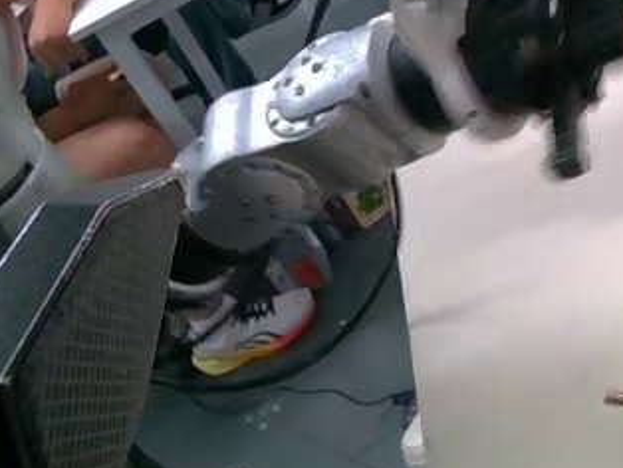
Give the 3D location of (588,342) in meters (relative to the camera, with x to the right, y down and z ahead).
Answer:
(0.128, 0.050, 0.348)

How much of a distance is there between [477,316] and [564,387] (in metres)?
0.070

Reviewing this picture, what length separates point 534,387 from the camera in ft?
1.142

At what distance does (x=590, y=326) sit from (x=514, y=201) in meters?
0.110

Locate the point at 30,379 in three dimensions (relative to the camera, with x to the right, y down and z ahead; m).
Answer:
(-0.022, 0.011, 0.065)

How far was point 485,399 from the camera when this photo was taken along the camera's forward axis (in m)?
0.359

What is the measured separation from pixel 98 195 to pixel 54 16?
1151 millimetres

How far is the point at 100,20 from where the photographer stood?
1092 mm

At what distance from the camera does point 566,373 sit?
344mm

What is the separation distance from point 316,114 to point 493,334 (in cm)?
15.2

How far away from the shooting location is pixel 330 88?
30.4cm

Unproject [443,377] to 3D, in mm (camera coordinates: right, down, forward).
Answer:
(65, 70, 381)

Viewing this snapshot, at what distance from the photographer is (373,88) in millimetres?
294

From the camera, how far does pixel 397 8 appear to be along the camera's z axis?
25.1 cm

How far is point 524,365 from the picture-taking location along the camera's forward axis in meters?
0.360

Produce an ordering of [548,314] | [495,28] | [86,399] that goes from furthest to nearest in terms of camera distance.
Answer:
[548,314], [495,28], [86,399]

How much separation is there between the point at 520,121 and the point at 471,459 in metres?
0.153

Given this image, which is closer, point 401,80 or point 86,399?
point 86,399

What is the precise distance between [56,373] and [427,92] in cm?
24.2

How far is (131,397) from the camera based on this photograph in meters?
0.085

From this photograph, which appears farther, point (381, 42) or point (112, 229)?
point (381, 42)

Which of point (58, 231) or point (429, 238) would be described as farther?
point (429, 238)

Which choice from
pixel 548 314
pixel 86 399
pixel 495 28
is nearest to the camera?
pixel 86 399
